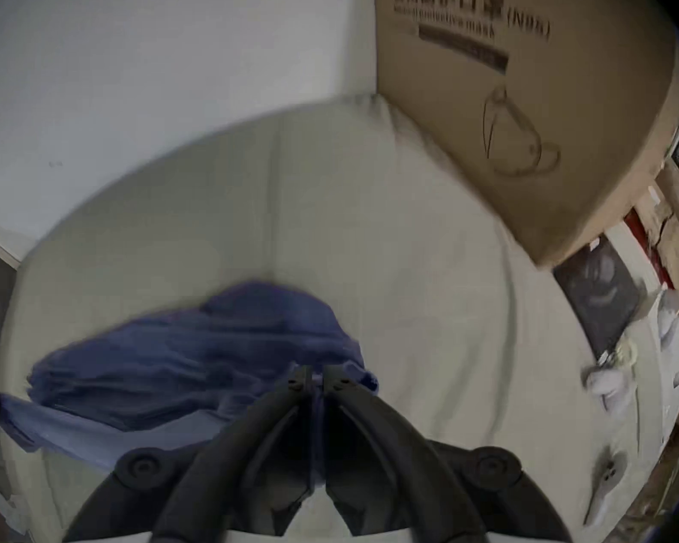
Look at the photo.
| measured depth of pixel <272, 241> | 11.8 inches |
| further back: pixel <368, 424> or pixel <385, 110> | Pixel <385, 110> |
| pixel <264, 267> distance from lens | 11.1 inches |
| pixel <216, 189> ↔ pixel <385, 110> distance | 15.6 inches |
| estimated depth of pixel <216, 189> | 14.2 inches |
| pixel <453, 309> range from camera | 9.8 inches |
